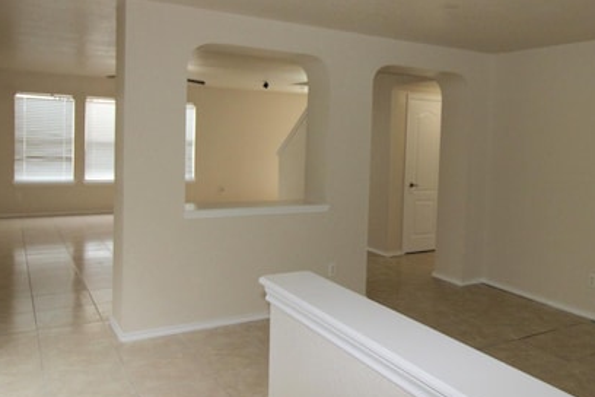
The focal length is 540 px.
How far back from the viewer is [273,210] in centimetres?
461

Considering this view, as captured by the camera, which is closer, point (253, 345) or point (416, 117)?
point (253, 345)

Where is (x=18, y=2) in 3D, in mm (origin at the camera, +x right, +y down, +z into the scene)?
(-2088, -1478, 4135)

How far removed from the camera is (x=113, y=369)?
11.9 feet

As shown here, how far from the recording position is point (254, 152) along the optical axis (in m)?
10.9

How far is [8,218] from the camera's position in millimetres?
9432

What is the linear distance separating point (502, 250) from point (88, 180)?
24.6 ft

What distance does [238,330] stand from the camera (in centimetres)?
437

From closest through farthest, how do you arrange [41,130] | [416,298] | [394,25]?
[394,25] < [416,298] < [41,130]

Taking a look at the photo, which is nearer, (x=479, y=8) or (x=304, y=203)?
(x=479, y=8)

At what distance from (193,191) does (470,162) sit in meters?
6.13

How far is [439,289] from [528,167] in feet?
5.03

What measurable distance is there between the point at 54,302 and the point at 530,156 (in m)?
4.66

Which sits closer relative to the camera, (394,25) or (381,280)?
(394,25)

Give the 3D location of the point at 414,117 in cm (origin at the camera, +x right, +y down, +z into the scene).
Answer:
(156, -108, 703)

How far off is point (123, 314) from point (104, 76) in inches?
262

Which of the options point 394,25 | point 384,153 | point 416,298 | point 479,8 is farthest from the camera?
point 384,153

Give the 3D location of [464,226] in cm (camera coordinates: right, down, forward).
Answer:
(177, 30, 564)

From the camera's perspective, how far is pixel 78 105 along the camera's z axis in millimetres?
9757

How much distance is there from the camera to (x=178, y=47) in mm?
4003

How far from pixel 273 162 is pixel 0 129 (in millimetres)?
4813

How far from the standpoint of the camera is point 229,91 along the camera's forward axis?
10.5 m

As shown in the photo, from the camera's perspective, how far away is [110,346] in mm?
4017
